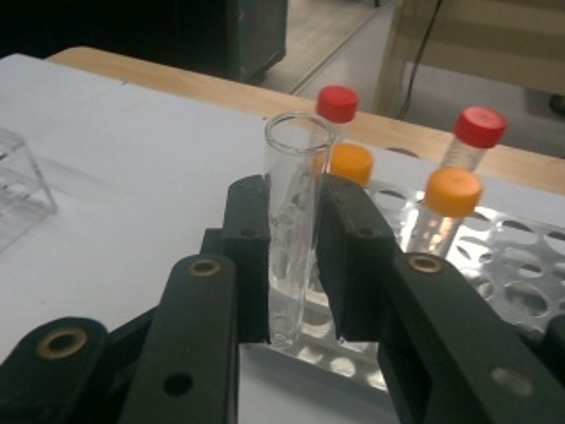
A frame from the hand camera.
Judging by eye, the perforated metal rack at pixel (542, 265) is 20.1 centimetres from the camera.
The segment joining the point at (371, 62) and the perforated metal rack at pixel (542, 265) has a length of 231.2 centimetres.
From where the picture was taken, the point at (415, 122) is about 178.2 centimetres away.
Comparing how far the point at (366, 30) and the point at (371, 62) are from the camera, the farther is the point at (366, 30).
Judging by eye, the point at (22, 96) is 44.6 centimetres from the camera.
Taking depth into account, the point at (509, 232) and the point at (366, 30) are 281.8 centimetres apart.
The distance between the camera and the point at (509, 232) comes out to 22.1 centimetres.
